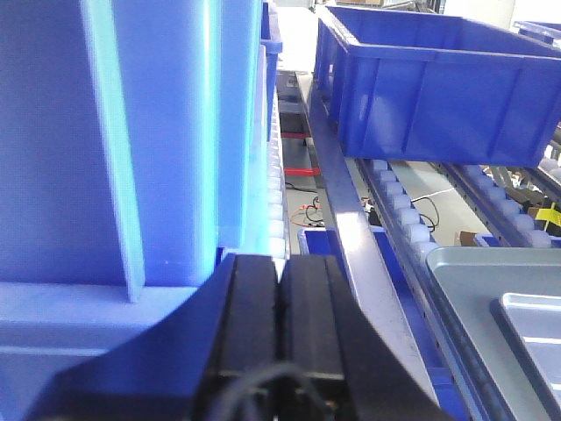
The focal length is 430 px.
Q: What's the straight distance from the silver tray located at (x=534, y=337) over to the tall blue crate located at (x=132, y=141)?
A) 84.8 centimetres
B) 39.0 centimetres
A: B
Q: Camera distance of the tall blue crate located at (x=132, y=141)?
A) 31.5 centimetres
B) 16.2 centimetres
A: B
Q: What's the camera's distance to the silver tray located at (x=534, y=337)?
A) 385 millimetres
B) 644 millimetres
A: A
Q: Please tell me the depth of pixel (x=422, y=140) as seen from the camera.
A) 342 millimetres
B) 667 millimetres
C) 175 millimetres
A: B
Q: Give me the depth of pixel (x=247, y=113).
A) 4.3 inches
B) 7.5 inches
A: B
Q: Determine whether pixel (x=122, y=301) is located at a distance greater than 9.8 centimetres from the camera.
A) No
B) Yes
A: B
